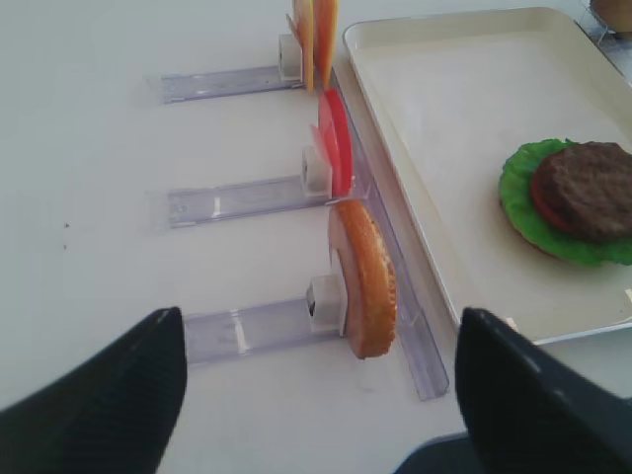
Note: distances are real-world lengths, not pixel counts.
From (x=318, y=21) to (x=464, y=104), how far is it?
0.529 ft

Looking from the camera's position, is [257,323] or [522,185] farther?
[522,185]

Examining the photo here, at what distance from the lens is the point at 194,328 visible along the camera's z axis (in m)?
0.331

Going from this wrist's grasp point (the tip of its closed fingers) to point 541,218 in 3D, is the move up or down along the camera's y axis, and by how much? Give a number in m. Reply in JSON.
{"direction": "up", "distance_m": 0.026}

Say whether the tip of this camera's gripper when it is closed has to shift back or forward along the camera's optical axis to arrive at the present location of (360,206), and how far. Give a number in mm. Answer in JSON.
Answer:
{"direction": "forward", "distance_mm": 160}

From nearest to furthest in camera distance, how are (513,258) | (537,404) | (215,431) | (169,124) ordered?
(537,404) < (215,431) < (513,258) < (169,124)

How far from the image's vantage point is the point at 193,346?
324mm

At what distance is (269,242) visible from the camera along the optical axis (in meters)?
0.374

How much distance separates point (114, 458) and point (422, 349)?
0.272m

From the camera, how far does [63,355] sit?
317mm

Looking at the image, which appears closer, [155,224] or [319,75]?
[155,224]

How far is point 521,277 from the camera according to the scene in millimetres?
362

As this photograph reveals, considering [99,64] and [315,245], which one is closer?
[315,245]

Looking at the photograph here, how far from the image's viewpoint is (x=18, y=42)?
51.6cm

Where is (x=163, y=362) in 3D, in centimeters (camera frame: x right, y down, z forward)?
(-3.3, 3.1, 10.3)

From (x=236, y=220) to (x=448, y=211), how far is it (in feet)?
0.567

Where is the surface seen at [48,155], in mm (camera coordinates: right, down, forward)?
(-231, -52, 420)

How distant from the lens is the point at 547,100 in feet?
1.563

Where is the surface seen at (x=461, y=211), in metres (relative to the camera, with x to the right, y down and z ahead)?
(0.118, -0.004, 0.398)

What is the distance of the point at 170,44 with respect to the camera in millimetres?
519

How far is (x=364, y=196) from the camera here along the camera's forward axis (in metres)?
0.400

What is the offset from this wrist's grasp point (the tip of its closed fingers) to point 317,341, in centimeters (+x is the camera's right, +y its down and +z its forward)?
(-0.1, 5.7, 20.8)

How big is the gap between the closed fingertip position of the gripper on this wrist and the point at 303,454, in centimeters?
20.4

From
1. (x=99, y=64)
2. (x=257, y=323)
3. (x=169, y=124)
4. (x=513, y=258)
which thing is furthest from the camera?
(x=99, y=64)

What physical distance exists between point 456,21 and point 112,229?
0.409 meters

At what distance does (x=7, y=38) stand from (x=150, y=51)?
0.158 metres

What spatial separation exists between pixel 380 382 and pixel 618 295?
0.622 feet
